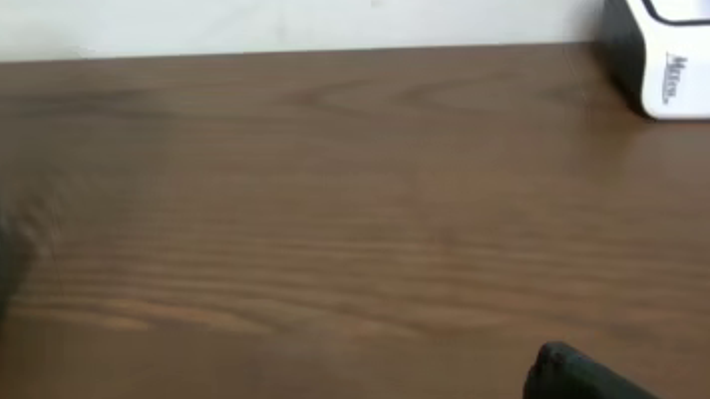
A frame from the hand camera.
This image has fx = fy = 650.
- How far does the spot at pixel (515, 230) lie from the point of view of this shot?
- About 15.4 in.
- Verify: the spot at pixel (114, 254) has smaller depth from the camera than the spot at pixel (359, 32).
- Yes
- Could you check if the spot at pixel (393, 22) is closer to the camera than 10 in?
- No
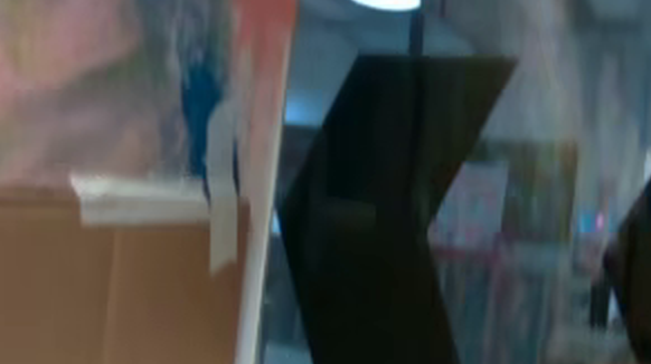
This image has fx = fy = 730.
- How far does the spot at pixel (19, 349) lie from the point of view of this shot?
- About 24.6 in.
- Verify: the spot at pixel (50, 195) has smaller depth from the camera than the spot at pixel (296, 289).
- Yes
- Could you check if the spot at pixel (280, 101) is closer to the camera than 20 in?
- No
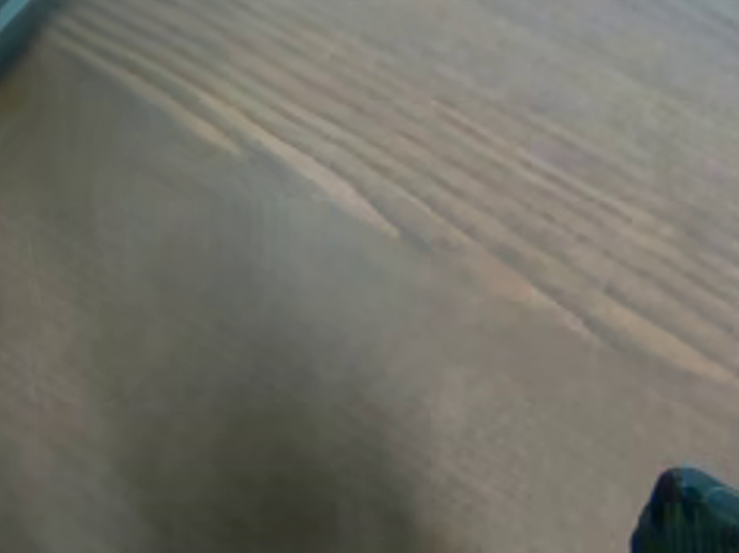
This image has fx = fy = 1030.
- How far does the spot at pixel (328, 218) lie from the point of view of this shot?
- About 14.1 in.
- Verify: the spot at pixel (237, 469) has smaller depth from the camera than the spot at pixel (709, 208).
- Yes
- Could you check if the spot at pixel (400, 441) is closer to the camera than 20 in?
- Yes
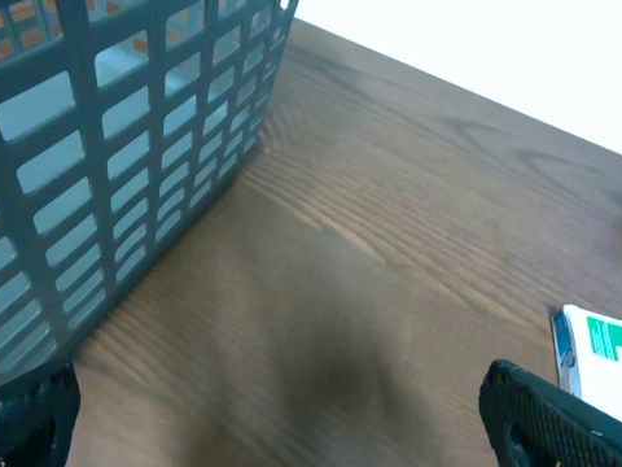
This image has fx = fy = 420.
- How far does the spot at pixel (555, 371) lie from the point of view of this shot?
- About 12.8 in.
- Verify: the spot at pixel (258, 18) has smaller depth from the camera than the spot at pixel (525, 395).
- No
- Could you check if the spot at pixel (522, 318) is closer to the camera than 6 in?
- No
